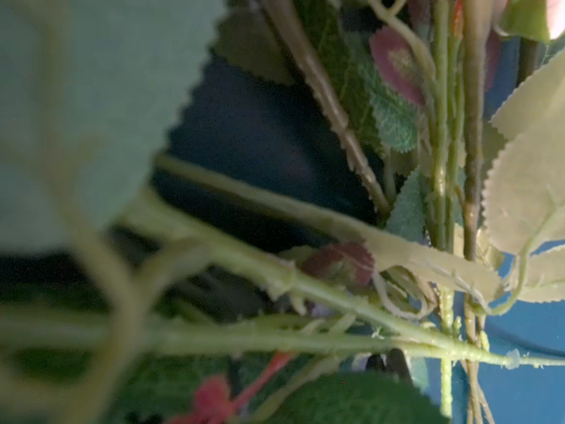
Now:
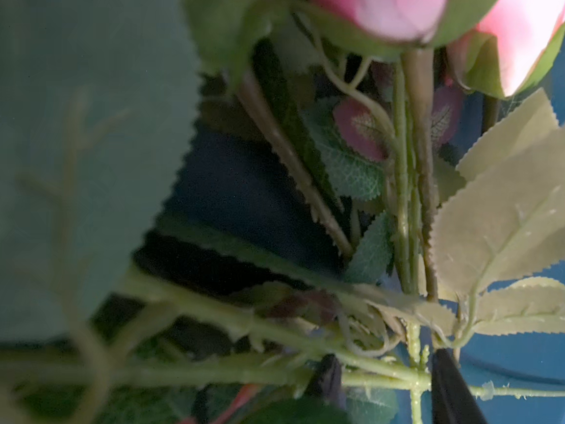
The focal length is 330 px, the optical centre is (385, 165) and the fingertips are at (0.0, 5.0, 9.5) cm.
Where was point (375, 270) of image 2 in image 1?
[412, 231]
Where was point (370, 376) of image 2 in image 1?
[409, 344]
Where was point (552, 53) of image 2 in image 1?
out of view
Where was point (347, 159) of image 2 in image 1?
[382, 104]
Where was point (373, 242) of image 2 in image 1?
[410, 200]
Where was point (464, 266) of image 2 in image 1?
[518, 222]
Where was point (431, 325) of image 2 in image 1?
[471, 290]
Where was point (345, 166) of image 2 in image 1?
[380, 111]
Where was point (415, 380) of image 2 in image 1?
[451, 348]
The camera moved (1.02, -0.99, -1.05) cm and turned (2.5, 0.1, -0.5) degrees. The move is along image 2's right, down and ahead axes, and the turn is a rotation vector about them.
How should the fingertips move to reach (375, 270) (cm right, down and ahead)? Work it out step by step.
Same point in image 1: (412, 231)
Lens distortion: small
Corrected for the turn = (412, 231) rotated by (-2.5, -0.1, 0.5) degrees = (411, 246)
Disparity in x = 411 - 375 = 36 px
Pixels from centre = 411 - 385 = 26 px
Depth = (focal length × move right - pixels from centre × move ahead) / disparity = (330 × 1.02 - 26 × (-1.05)) / 36 = (336.6 - (-27.3)) / 36 = 363.9 / 36 = 10.1 cm
Right of the camera ≈ -0.3 cm
Down from the camera ≈ 3.0 cm
From the fingertips = (right, down, depth) - fingertips = (-0.3, 3.0, 10.1) - (0.0, 5.0, 9.5) = (-0.3, -2.0, 0.6) cm
Between the fingers? maybe
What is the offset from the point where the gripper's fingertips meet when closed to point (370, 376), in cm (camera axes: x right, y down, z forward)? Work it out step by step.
Same point in image 1: (409, 344)
Lens distortion: small
Corrected for the turn = (409, 344) rotated by (-2.5, -0.1, 0.5) degrees = (407, 363)
Disparity in x = 407 - 370 = 37 px
Pixels from centre = 407 - 385 = 22 px
Depth = (focal length × move right - pixels from centre × move ahead) / disparity = (330 × 1.02 - 22 × (-1.05)) / 37 = (336.6 - (-23.1)) / 37 = 359.7 / 37 = 9.7 cm
Right of the camera ≈ -0.5 cm
Down from the camera ≈ 5.8 cm
From the fingertips = (right, down, depth) - fingertips = (-0.5, 5.8, 9.7) - (0.0, 5.0, 9.5) = (-0.5, 0.8, 0.2) cm
Between the fingers? yes
